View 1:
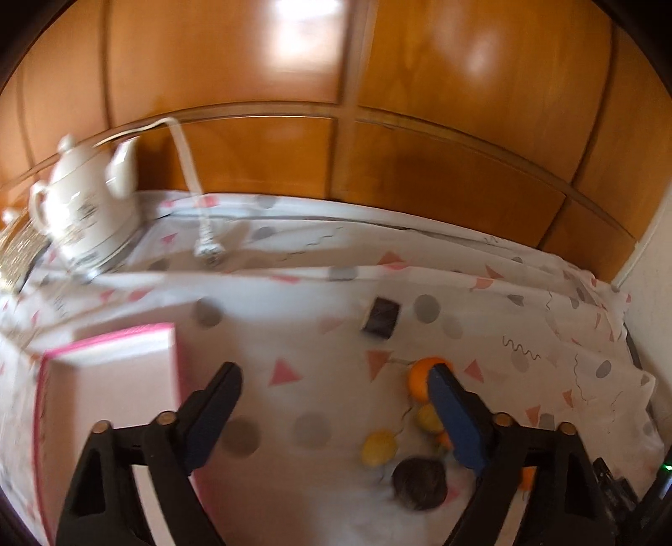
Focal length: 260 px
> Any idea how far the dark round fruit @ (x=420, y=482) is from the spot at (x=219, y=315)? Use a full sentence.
The spot at (x=219, y=315) lies at a distance from the dark round fruit @ (x=420, y=482) of about 21.1 cm.
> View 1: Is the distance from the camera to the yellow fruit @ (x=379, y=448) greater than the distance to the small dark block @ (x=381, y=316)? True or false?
false
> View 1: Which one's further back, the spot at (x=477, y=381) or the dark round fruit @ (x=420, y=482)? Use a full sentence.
Measured from the camera, the farther of the spot at (x=477, y=381) and the dark round fruit @ (x=420, y=482) is the spot at (x=477, y=381).
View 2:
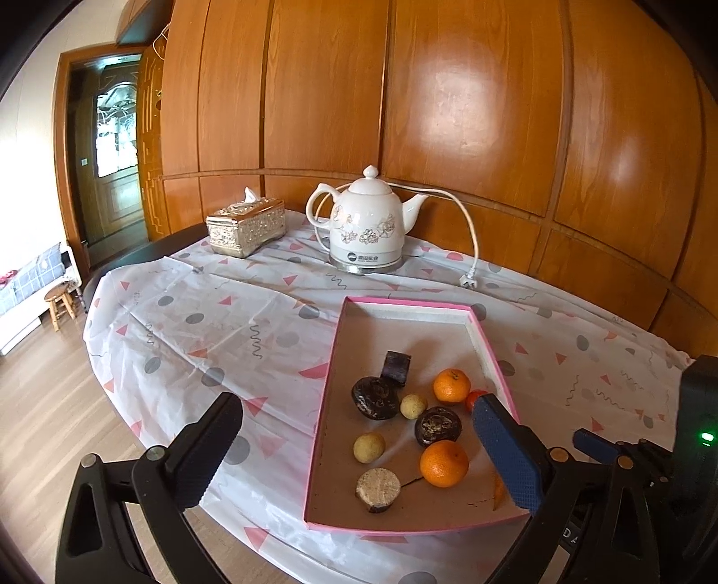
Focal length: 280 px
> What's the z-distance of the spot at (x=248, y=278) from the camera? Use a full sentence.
Judging by eye, the spot at (x=248, y=278) is 47.6 cm from the camera.
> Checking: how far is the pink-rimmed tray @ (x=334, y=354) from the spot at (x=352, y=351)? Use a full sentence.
Measured point to point, the pink-rimmed tray @ (x=334, y=354) and the spot at (x=352, y=351) are 4.0 cm apart.
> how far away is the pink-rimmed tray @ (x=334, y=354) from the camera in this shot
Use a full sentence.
Relative to the camera, the pink-rimmed tray @ (x=334, y=354) sits at a depth of 29.4 cm.
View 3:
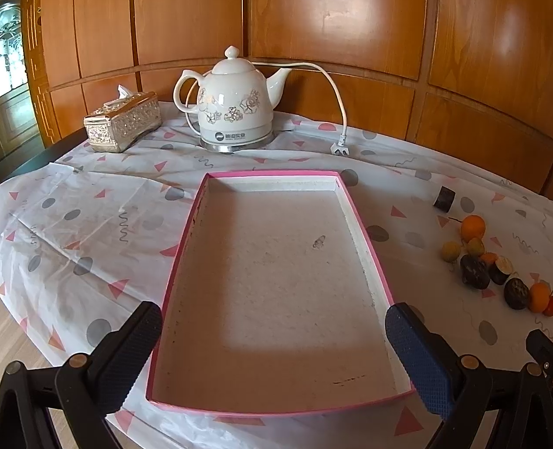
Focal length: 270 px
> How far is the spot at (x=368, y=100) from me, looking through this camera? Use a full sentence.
From the lens, the spot at (x=368, y=100) is about 47.7 cm away.
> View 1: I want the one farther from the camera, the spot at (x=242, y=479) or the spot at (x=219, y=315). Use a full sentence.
Depth comparison of the spot at (x=242, y=479) and the spot at (x=219, y=315): the farther is the spot at (x=219, y=315).
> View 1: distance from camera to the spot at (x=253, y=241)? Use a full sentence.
Looking through the camera, the spot at (x=253, y=241) is about 29.6 cm away.
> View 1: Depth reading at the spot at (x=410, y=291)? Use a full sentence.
The spot at (x=410, y=291) has a depth from the camera of 25.6 cm.
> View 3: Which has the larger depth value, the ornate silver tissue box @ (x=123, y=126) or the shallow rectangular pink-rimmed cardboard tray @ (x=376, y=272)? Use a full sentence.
Of the ornate silver tissue box @ (x=123, y=126) and the shallow rectangular pink-rimmed cardboard tray @ (x=376, y=272), the one sitting further away is the ornate silver tissue box.
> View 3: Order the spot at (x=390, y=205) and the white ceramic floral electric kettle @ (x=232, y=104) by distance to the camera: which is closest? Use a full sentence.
Measured from the camera, the closer of the spot at (x=390, y=205) and the white ceramic floral electric kettle @ (x=232, y=104) is the spot at (x=390, y=205).
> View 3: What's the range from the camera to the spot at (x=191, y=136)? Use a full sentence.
The estimated depth of the spot at (x=191, y=136) from the camera is 53.2 cm.
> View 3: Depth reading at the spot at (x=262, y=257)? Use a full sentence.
Measured from the camera, the spot at (x=262, y=257) is 27.4 cm away.
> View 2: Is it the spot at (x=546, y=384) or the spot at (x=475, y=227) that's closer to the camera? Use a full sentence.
Comparing how far the spot at (x=546, y=384) and the spot at (x=475, y=227) are from the camera, the nearer is the spot at (x=546, y=384).
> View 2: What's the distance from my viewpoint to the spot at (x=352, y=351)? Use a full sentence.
The estimated depth of the spot at (x=352, y=351) from the camera is 32.9 cm.
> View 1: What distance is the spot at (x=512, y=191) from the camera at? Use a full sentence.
The depth of the spot at (x=512, y=191) is 29.2 cm.
